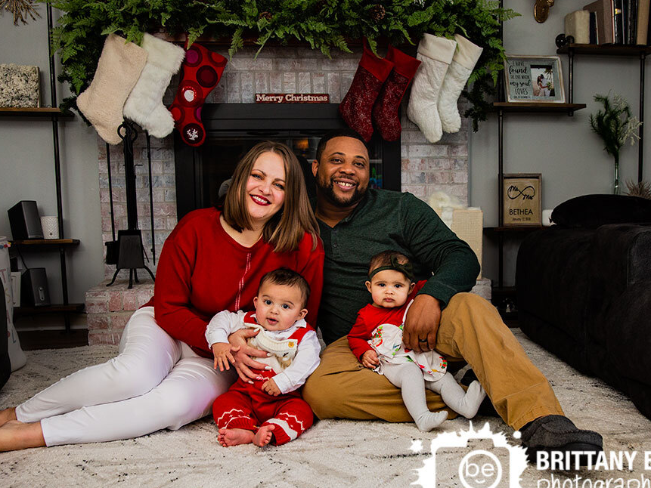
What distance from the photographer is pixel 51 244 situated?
9.42 feet

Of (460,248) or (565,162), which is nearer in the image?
(460,248)

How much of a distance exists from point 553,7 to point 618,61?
0.52 metres

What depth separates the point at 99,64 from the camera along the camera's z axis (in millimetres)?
2618

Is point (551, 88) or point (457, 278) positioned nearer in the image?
point (457, 278)

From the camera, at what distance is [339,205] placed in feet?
5.78

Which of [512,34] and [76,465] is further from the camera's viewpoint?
[512,34]

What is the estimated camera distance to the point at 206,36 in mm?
2731

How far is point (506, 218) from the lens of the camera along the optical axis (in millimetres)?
3254

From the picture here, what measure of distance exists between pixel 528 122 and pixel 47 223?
2.80 m

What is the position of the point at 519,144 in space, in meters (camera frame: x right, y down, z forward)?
(1.15, -0.59, 3.37)

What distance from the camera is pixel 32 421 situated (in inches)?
54.5

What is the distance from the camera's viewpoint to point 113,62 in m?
2.61

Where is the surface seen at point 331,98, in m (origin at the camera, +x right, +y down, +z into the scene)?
(0.03, -0.79, 3.01)

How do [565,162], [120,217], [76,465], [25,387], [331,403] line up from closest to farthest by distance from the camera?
[76,465] → [331,403] → [25,387] → [120,217] → [565,162]

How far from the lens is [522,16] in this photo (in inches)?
129

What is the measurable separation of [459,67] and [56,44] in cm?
200

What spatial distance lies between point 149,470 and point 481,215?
85.0 inches

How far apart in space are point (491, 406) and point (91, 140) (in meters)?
2.46

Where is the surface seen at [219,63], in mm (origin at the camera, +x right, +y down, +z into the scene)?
(-531, -903, 2742)

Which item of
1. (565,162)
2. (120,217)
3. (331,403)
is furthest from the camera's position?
(565,162)

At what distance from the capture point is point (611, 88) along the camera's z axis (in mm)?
3435

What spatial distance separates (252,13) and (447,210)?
4.63ft
